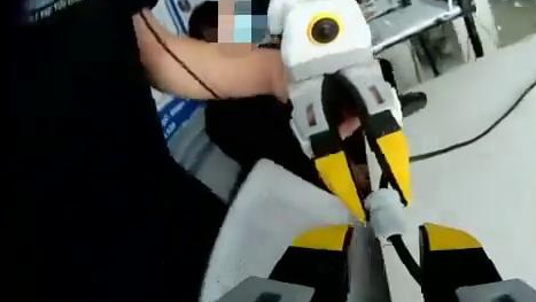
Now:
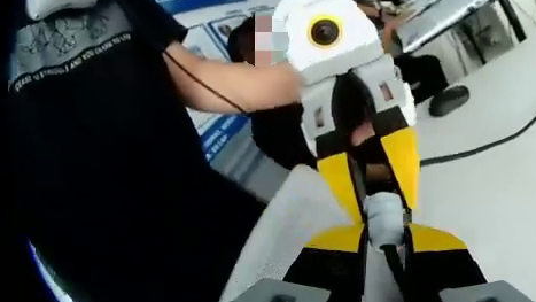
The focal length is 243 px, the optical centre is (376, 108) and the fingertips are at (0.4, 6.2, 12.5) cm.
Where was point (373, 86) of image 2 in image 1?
[363, 88]
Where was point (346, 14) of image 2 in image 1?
[347, 15]
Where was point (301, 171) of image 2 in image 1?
[265, 166]
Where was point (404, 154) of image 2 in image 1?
[398, 156]
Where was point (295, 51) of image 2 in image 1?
[291, 44]
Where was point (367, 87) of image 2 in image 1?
[357, 89]
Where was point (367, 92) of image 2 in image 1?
[357, 94]
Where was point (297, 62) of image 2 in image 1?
[292, 56]
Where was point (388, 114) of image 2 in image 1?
[381, 117]
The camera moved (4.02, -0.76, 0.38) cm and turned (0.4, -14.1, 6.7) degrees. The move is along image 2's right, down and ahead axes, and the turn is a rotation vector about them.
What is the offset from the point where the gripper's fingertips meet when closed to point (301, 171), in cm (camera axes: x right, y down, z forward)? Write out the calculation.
In image 1: (265, 166)
Lens distortion: too large to triangulate
Depth: about 35.0 cm
Right of the camera: about -11.6 cm
Down from the camera: about 9.7 cm
Offset = (right, down, depth) - fingertips = (-11.6, 9.7, 35.0) - (0.4, 6.2, 12.5) = (-12.0, 3.5, 22.5) cm
Between the fingers? no
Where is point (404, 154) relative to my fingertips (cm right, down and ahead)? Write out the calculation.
In image 1: (398, 156)
Lens distortion: small
Without the rotation = (398, 156) rotated by (-0.4, 14.1, -6.7) degrees = (467, 154)
Shift in x = 467 - 404 = 63 px
Pixels from centre = 467 - 376 = 91 px
Depth = (focal length * move right - pixels from centre * move ahead) / shift = (243 * 4.02 - 91 * 0.38) / 63 = (976.86 - 34.58) / 63 = 942.28 / 63 = 15.0 cm
Right of the camera = (x - centre x) * depth / focal length = (404 - 376) * 15.0 / 243 = 1.7 cm
Down from the camera = (y - centre y) * depth / focal length = (154 - 108) * 15.0 / 243 = 2.8 cm
Offset = (right, down, depth) - fingertips = (1.7, 2.8, 15.0) - (0.4, 6.2, 12.5) = (1.3, -3.4, 2.5) cm
Between the fingers? no
